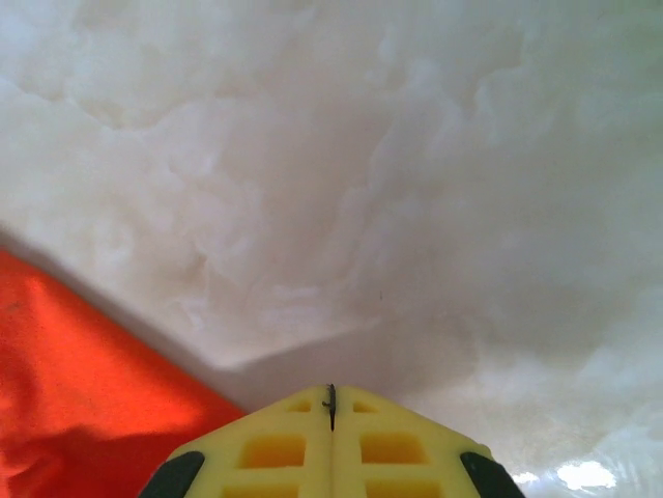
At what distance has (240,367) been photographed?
12.3cm

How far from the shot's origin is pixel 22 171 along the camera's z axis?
0.133 metres

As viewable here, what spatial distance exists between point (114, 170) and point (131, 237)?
2.1cm

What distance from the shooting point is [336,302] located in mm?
116

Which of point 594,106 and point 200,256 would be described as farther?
point 200,256

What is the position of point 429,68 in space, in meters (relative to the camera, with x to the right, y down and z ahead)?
(0.026, -0.049, 0.108)

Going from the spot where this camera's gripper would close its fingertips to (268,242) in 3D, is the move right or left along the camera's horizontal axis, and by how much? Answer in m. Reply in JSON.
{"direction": "left", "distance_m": 0.019}

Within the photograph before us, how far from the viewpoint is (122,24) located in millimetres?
123

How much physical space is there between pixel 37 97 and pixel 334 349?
0.408ft

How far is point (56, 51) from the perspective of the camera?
12.8cm

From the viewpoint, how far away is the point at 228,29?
4.62 inches

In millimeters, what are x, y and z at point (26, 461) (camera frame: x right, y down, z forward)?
(-93, 63, 123)

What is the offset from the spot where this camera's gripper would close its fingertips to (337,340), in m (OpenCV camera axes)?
(0.001, -0.010, 0.024)

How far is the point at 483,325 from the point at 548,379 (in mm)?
22

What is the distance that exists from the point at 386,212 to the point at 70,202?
3.99 inches

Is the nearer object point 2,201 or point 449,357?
point 449,357

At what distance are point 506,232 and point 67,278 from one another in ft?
0.445

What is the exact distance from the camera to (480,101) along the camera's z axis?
0.347ft

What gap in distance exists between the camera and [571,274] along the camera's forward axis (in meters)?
0.104

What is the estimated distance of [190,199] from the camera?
123 mm

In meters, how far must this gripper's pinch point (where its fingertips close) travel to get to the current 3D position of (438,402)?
0.035

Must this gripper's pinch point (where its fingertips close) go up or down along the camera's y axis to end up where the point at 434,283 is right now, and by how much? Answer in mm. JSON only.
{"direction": "up", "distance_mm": 27}

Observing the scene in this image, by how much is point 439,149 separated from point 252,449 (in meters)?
0.084

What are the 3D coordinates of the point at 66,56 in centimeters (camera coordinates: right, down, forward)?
(-8.4, -6.2, 12.8)

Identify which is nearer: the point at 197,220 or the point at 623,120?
the point at 623,120
